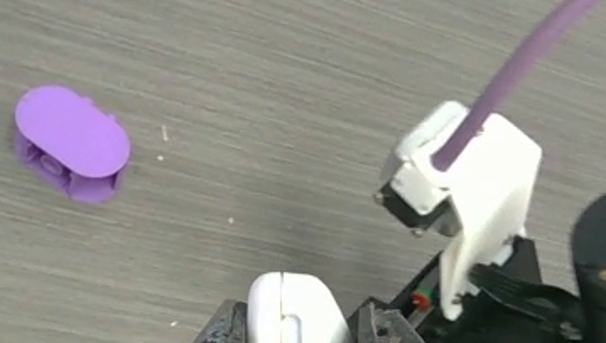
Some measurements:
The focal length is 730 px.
- Estimate how far from the lens point x=176, y=271 is. Use inches. Digits only.
= 16.1
- Quick sanity check: point x=161, y=240 more than 20 inches out from the camera?
= No
- I want to know how far point x=277, y=29 is from the camera. Use inches. Digits only.
= 20.4
- Guess how far point x=64, y=267 is from the lens. Use inches. Digits only.
= 15.3
